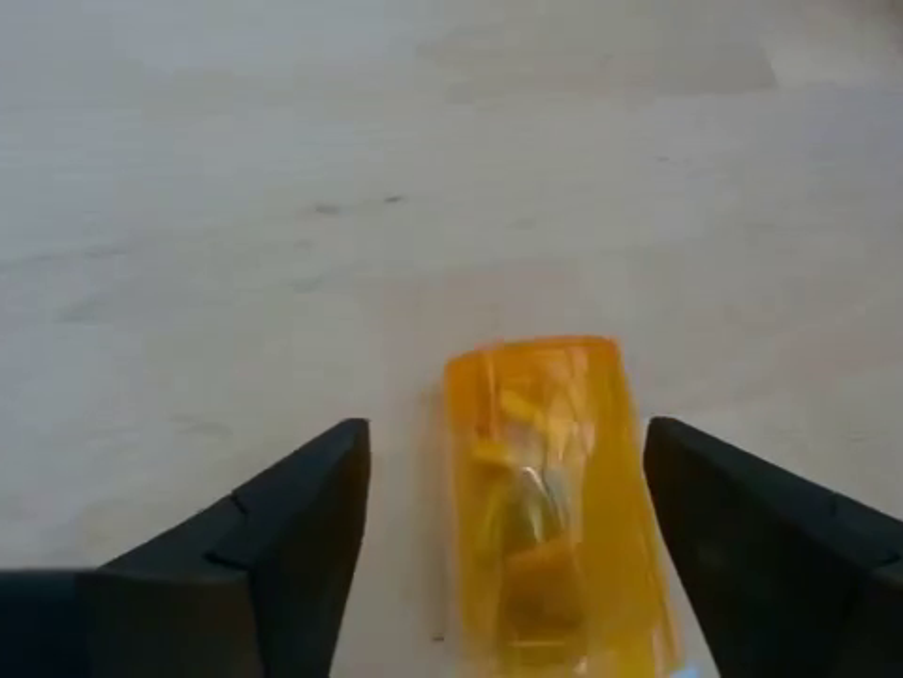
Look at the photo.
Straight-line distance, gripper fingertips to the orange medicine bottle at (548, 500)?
13 mm
